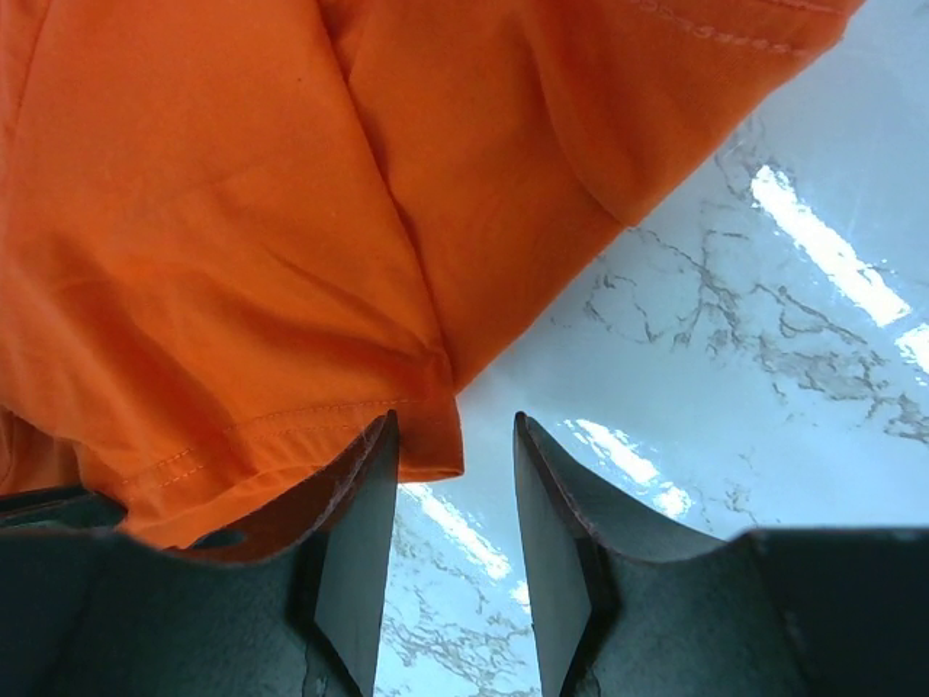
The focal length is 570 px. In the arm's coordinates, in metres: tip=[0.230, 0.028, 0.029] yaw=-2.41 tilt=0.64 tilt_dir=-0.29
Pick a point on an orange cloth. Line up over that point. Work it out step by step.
Orange cloth: pixel (288, 214)
Spot straight below the gripper: (465, 415)
Gap right in the image ≈ -0.046 m
Gap up in the image ≈ 0.053 m
Image right, in the arm's axes = (cos(yaw), sin(yaw)) = (cos(-2.41), sin(-2.41)) = (-0.744, -0.668)
Image up, in the arm's axes = (-sin(yaw), cos(yaw)) = (0.668, -0.744)
Move = gap right × image right + gap up × image up = -0.046 × (-0.744, -0.668) + 0.053 × (0.668, -0.744) = (0.070, -0.009) m
Target = tip + move = (0.230, 0.028) + (0.070, -0.009) = (0.300, 0.019) m
Distance to move = √(0.070² + (-0.009)²) = 0.071 m
Lined up to begin with (within 0.02 m)? 0.071 ≥ 0.02, so no
